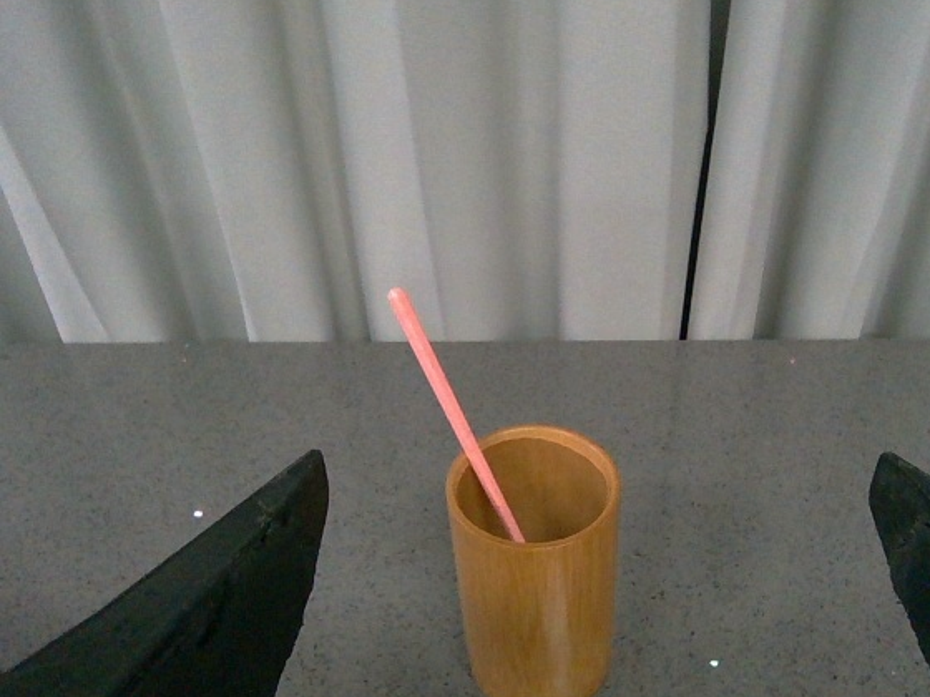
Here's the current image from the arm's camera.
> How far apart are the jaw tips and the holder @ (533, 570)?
The holder @ (533, 570) is 202 millimeters away.
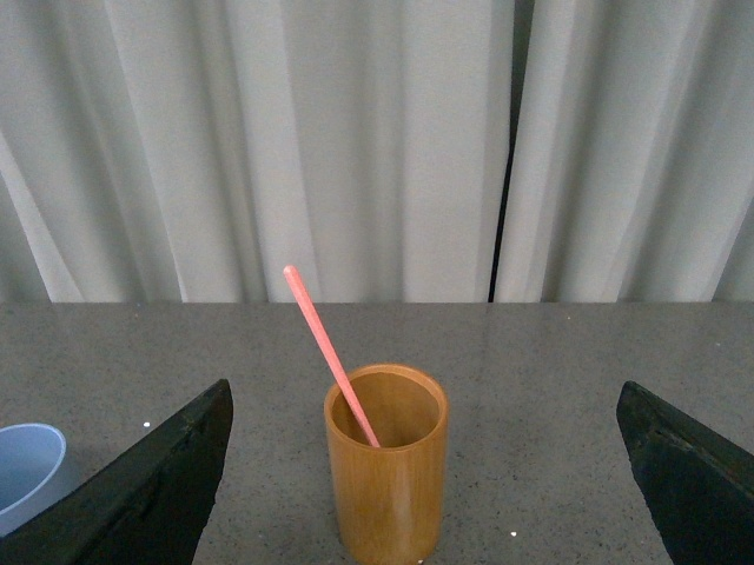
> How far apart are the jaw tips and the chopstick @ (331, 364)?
The chopstick @ (331, 364) is 224 millimeters away.
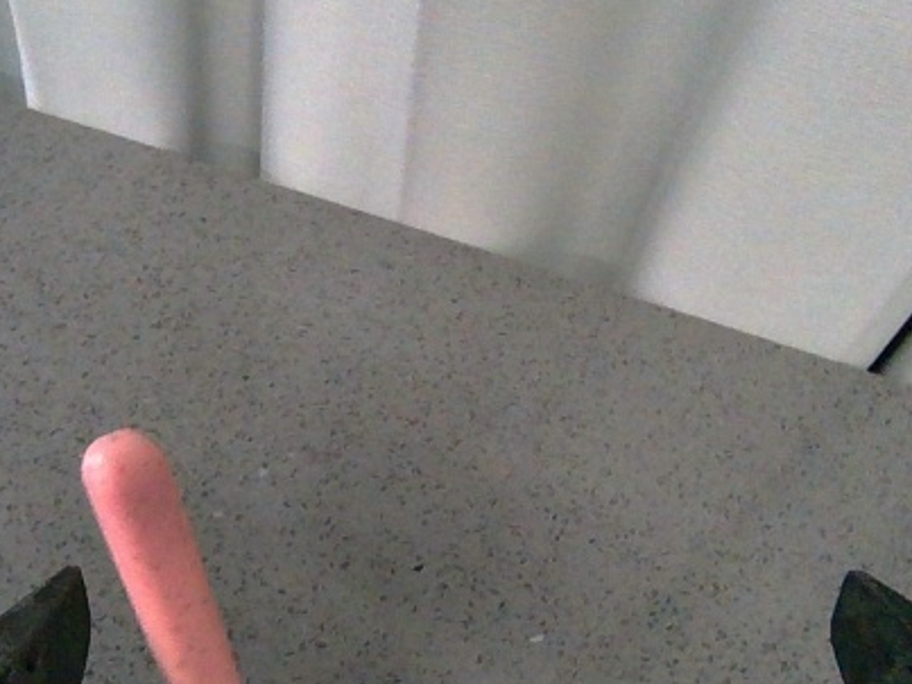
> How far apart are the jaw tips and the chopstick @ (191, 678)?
The chopstick @ (191, 678) is 28 millimeters away.
